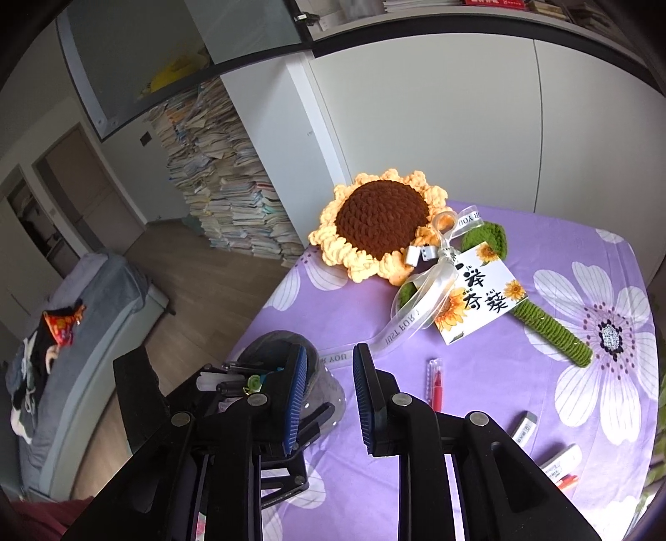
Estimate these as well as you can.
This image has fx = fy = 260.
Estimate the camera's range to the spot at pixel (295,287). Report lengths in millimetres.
approx. 382 millimetres
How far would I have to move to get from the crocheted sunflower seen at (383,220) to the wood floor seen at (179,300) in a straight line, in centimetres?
approx. 150.8 centimetres
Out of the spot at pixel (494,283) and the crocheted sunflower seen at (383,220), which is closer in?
the spot at pixel (494,283)
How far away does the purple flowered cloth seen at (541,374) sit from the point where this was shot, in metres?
approx. 0.186 metres
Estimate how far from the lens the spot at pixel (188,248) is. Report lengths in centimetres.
approx. 184.1 centimetres
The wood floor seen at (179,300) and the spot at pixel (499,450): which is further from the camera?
the wood floor seen at (179,300)
